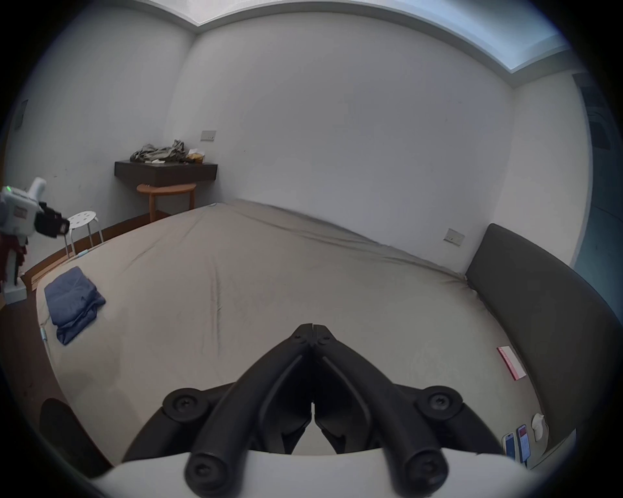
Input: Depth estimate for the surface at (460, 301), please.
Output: In camera coordinates, the surface at (460, 301) has a depth of 31.4 in.
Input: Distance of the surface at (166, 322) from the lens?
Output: The surface at (166, 322) appears at a camera distance of 13.0 in.
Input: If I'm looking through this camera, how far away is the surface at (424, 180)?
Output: The surface at (424, 180) appears at a camera distance of 41.7 in.
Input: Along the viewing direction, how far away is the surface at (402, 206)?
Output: From the lens, the surface at (402, 206) is about 45.8 in away.
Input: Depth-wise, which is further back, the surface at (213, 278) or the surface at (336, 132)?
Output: In terms of distance to the camera, between the surface at (213, 278) and the surface at (336, 132) the larger belongs to the surface at (336, 132).
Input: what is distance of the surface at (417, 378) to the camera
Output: The estimated depth of the surface at (417, 378) from the camera is 14.1 in.
